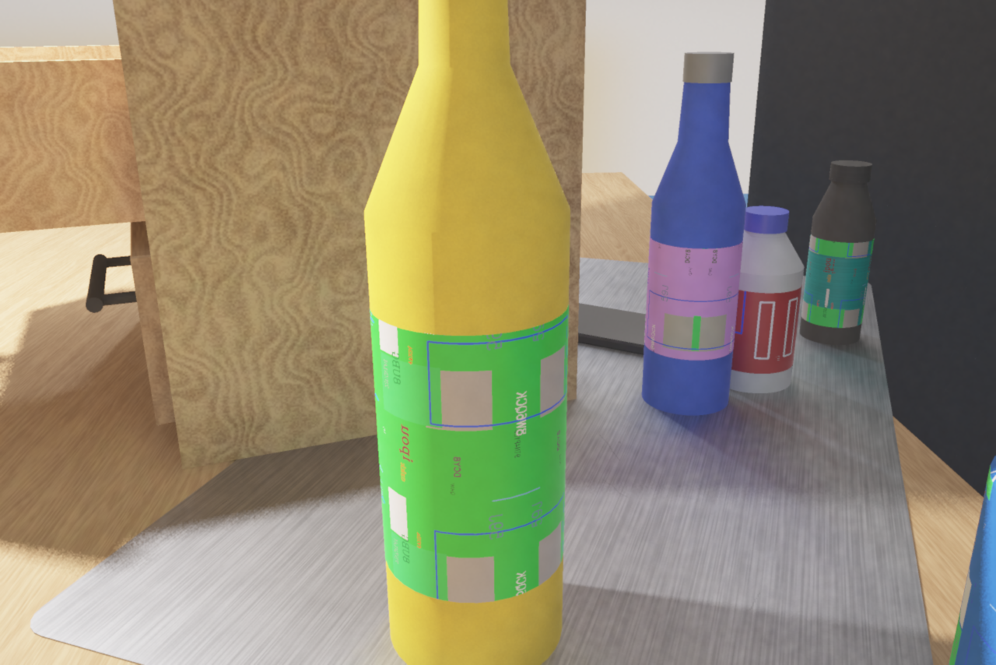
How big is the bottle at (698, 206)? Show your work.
Physical size ≈ 23.1 cm
Opposite edges: (687, 414), (707, 52)
Size in pixels = √((707 - 687)² + (414 - 52)²) = 363 px
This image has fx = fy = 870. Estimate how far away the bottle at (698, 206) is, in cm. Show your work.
Distance from the camera = focal length · physical size / size in pixels = 870 · 23.1 / 363 = 55.4 cm
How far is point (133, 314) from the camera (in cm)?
79.7
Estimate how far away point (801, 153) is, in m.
1.294
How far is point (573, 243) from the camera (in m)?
0.569
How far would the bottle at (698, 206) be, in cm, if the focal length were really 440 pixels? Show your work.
Distance from the camera = focal length · physical size / size in pixels = 440 · 23.1 / 363 = 28.0 cm
